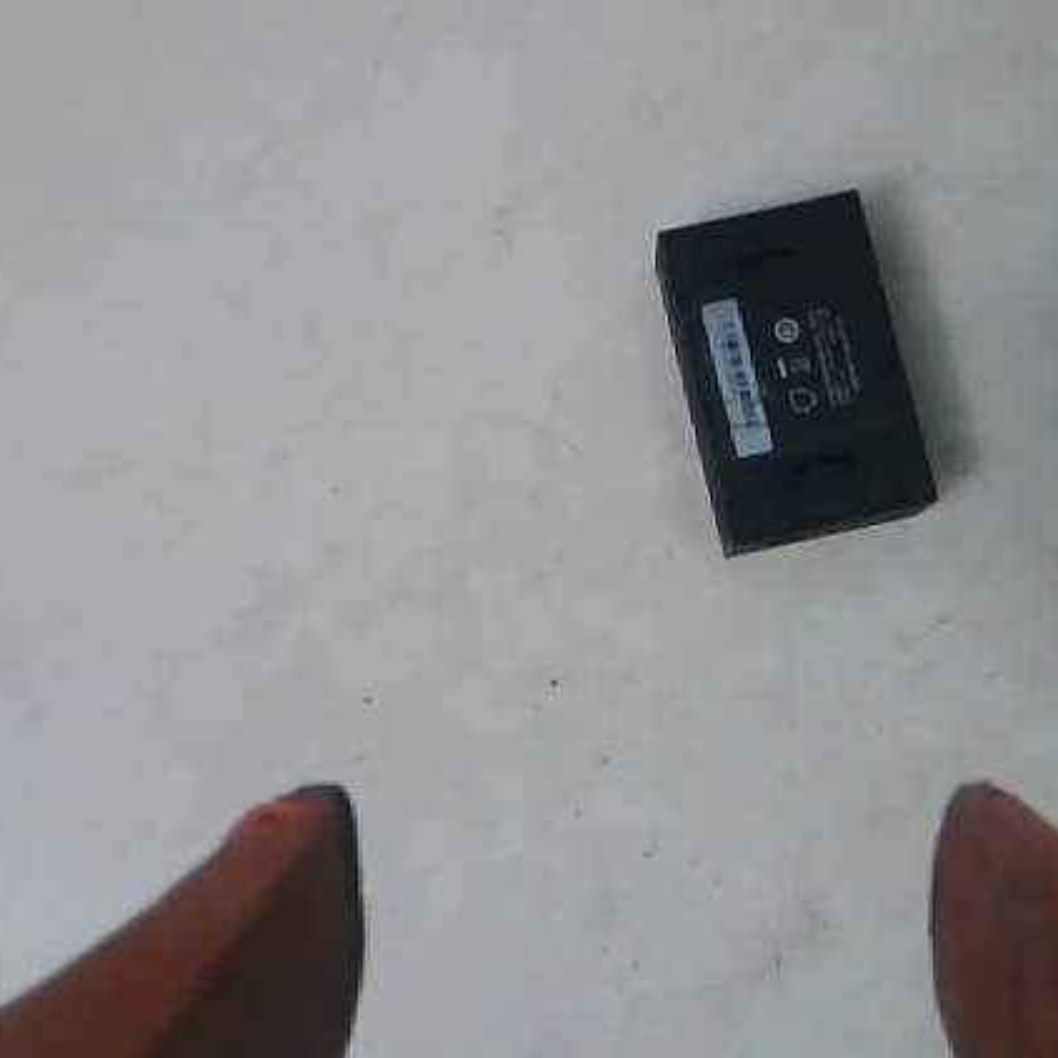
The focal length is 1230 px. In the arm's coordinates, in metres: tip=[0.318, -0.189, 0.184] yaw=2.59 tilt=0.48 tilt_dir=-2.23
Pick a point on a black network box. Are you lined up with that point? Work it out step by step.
Black network box: at (796, 381)
Where the gripper would land: (602, 757)
Offset right in the picture ≈ 0.046 m
Offset up in the picture ≈ 0.093 m
Picture right, in the arm's axes = (cos(yaw), sin(yaw)) = (cos(2.59), sin(2.59)) = (-0.852, 0.524)
Picture up, in the arm's axes = (-sin(yaw), cos(yaw)) = (-0.524, -0.852)
Move = offset right * picture right + offset up * picture up = 0.046 * (-0.852, 0.524) + 0.093 * (-0.524, -0.852) = (-0.088, -0.055) m
Goal = tip + move = (0.318, -0.189) + (-0.088, -0.055) = (0.230, -0.244) m
Length of the move = sqrt((-0.088)^2 + (-0.055)^2) = 0.104 m
Lined up (within 0.02 m)? 0.104 >= 0.02, so no
